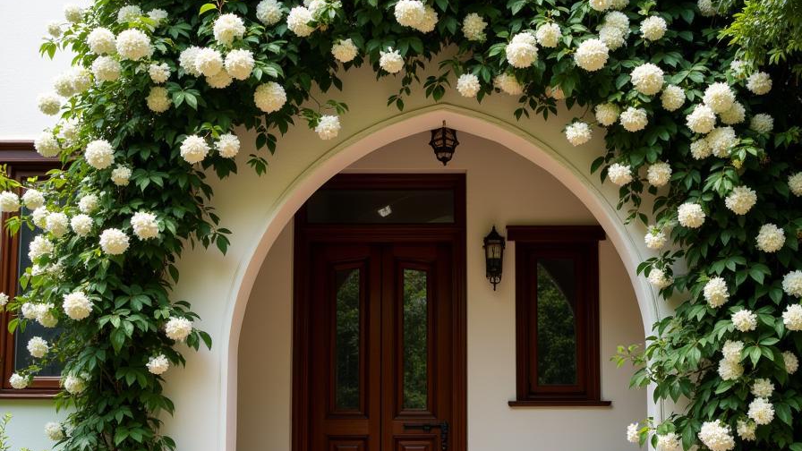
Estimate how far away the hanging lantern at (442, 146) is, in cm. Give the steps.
Edges: (445, 122), (445, 166)
Actual span ~ 28.8 cm
Span in pixels = 166 - 122 = 44 px
Focal length ~ 990 px
Distance from the camera = focal length * actual span / span in pixels = 990 * 28.8 / 44 = 648.0 cm
